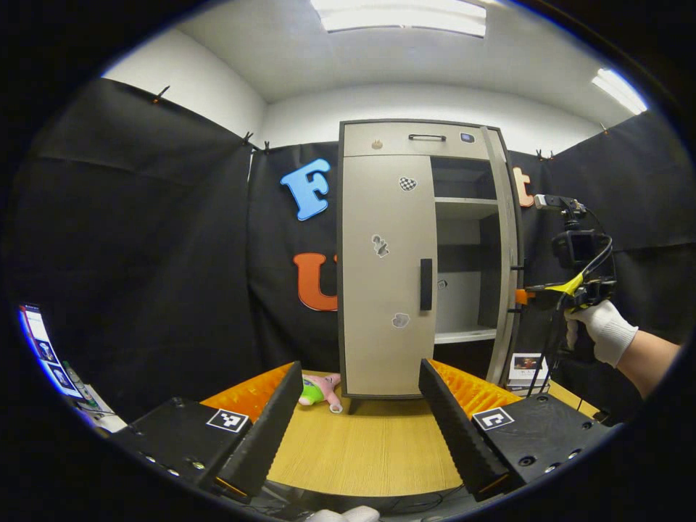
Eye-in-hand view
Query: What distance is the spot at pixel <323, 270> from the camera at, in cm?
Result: 114.3
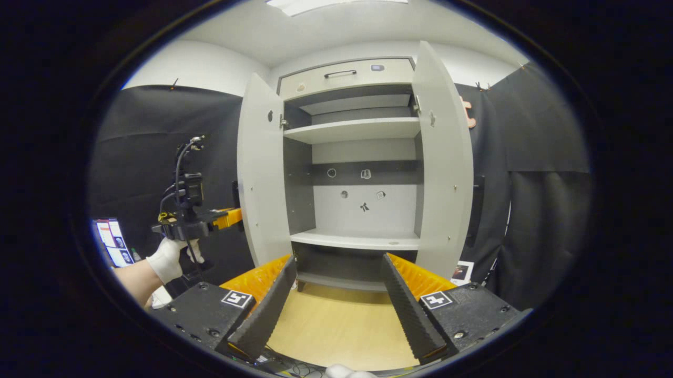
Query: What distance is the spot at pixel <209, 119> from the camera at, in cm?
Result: 82.4
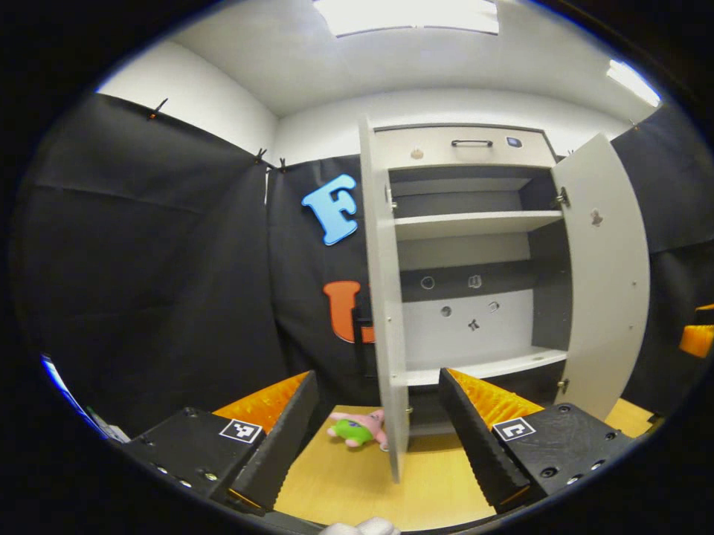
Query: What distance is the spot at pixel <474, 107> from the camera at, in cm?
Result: 115.6
